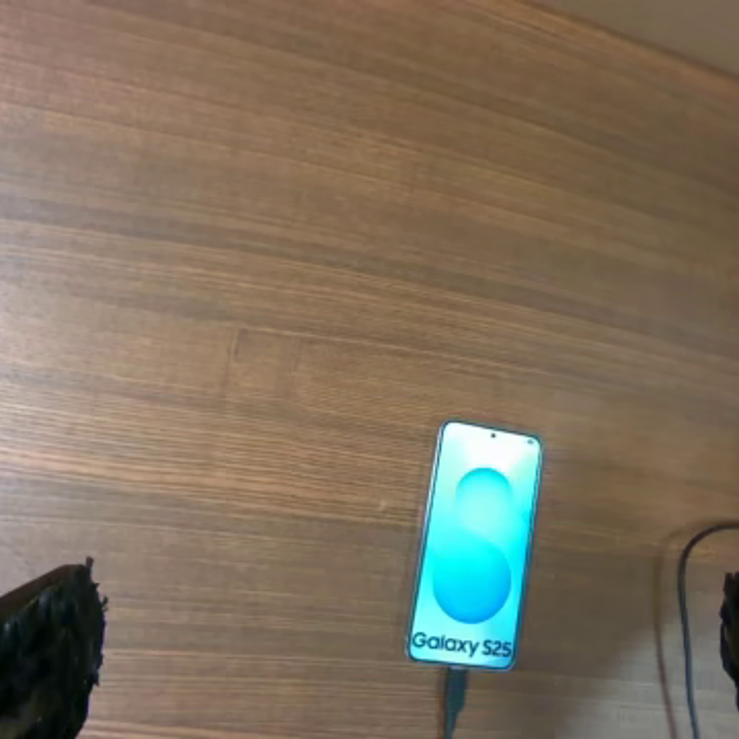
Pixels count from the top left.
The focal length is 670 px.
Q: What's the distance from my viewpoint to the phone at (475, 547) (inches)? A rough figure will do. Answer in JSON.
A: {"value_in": 16}
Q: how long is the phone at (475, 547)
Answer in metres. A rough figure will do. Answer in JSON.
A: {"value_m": 0.14}
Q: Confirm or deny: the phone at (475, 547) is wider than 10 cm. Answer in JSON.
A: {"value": false}
